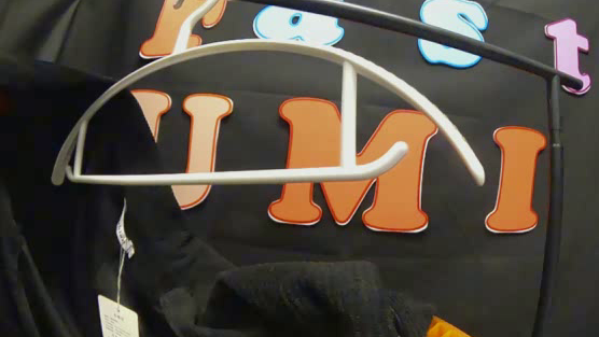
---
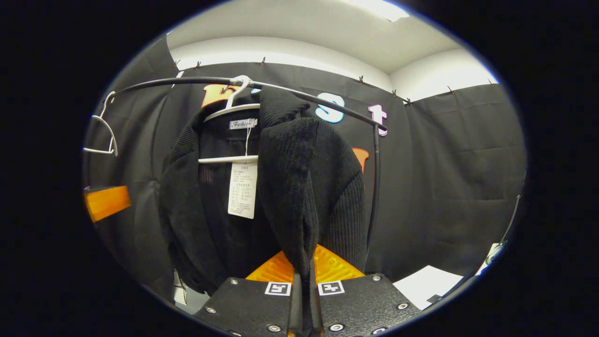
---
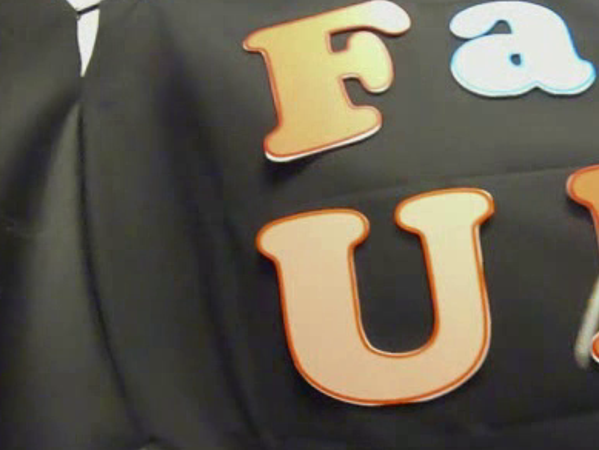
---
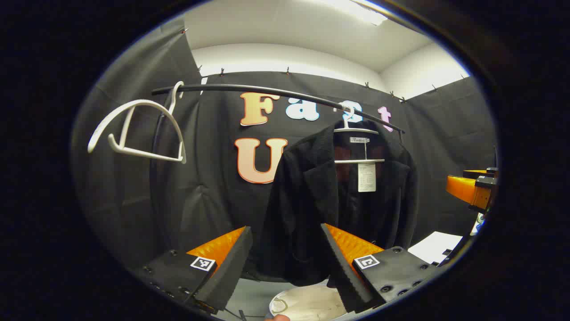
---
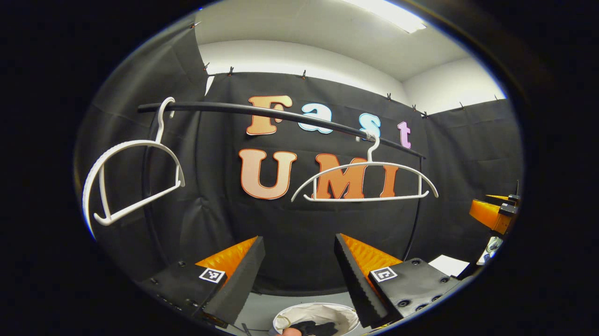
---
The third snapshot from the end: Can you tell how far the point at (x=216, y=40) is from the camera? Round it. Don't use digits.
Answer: eighty-seven centimetres
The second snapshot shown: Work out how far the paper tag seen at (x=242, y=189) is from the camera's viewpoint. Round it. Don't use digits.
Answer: twenty-two centimetres
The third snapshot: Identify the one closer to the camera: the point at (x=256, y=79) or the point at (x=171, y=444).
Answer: the point at (x=171, y=444)
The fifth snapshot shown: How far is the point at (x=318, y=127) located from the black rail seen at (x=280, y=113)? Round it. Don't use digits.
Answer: sixty-eight centimetres
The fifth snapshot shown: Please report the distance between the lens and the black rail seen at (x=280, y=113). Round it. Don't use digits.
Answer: twenty-six centimetres
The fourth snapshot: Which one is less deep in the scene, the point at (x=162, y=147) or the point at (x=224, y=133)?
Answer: the point at (x=162, y=147)
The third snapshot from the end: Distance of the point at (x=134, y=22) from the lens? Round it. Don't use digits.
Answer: ninety-four centimetres
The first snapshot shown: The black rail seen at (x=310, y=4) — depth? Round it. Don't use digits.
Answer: twenty-seven centimetres
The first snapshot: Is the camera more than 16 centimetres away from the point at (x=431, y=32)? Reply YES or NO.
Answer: YES
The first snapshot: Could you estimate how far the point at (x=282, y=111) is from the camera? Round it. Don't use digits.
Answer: eighty-four centimetres
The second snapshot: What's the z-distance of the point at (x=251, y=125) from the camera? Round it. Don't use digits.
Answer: twenty-three centimetres
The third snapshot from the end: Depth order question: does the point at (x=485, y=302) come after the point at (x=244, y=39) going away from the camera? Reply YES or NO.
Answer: NO
